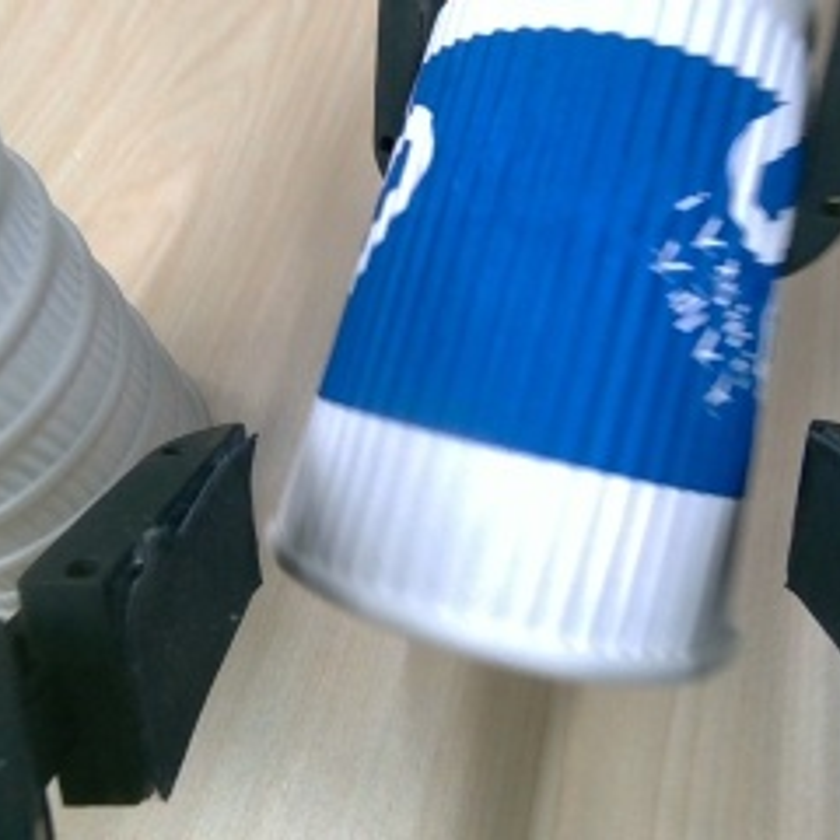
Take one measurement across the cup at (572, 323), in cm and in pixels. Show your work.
Real size ≈ 5.6 cm
Opposite edges: (351, 291), (763, 352)
Apparent size = sqrt((763 - 351)^2 + (352 - 291)^2) = 416 px
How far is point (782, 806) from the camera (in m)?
0.149
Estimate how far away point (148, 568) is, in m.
0.071
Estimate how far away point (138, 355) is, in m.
0.165
